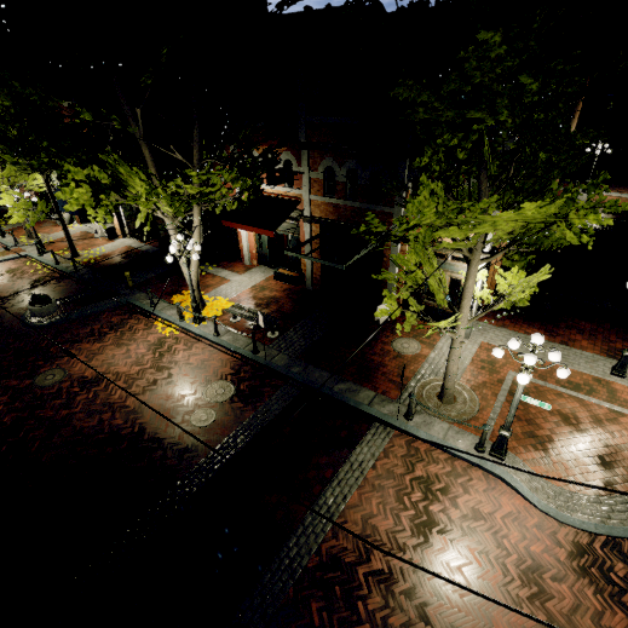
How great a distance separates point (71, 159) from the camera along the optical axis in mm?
12060

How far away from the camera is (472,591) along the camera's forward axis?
117 inches

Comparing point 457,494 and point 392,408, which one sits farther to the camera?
point 392,408

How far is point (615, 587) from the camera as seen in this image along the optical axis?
7.47m

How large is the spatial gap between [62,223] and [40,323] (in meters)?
7.40

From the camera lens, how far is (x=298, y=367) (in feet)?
42.7

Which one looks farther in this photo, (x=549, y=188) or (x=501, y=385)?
(x=501, y=385)

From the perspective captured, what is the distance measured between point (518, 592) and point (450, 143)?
8.47 metres

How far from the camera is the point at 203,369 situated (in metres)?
13.2

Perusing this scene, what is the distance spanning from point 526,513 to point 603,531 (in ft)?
4.75

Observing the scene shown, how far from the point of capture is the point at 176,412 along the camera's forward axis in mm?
11565

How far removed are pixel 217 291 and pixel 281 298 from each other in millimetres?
3115

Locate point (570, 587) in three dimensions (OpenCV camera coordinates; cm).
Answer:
(492, 526, 747)

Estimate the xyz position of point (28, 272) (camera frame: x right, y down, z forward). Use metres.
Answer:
(-15.22, -2.18, 20.36)

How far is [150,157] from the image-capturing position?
13437 mm

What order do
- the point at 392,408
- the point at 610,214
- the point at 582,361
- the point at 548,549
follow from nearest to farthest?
the point at 548,549, the point at 392,408, the point at 582,361, the point at 610,214

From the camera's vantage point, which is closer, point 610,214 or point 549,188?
point 549,188

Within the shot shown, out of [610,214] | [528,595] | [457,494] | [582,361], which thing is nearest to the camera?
[528,595]

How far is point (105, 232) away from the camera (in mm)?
23656

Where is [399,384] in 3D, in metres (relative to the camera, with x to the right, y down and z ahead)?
(2.70, 2.22, 12.24)

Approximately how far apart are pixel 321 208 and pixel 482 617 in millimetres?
13264

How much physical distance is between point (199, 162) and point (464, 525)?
12919 mm

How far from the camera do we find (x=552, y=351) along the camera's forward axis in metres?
8.00
